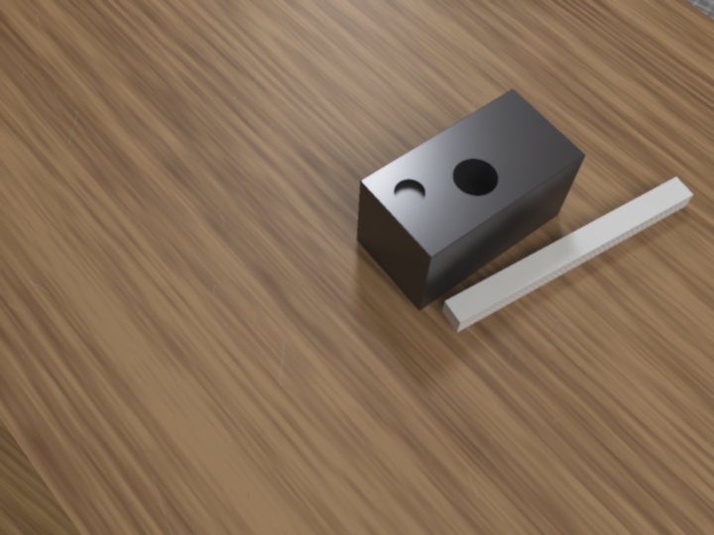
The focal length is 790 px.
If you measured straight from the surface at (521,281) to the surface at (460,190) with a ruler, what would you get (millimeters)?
57 millimetres
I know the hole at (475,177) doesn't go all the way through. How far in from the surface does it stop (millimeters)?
20 millimetres
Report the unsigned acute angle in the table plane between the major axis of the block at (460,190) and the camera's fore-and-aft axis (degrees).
49 degrees
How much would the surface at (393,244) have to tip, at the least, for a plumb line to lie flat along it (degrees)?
0 degrees
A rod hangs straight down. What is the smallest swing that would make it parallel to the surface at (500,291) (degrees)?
90 degrees
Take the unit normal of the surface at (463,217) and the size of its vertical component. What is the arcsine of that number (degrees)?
90 degrees
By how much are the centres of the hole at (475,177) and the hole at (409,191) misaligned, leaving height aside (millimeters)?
31 millimetres
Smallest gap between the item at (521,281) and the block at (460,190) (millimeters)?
7 millimetres
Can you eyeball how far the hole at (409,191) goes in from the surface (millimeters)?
4 millimetres
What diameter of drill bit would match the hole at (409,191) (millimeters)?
14 millimetres
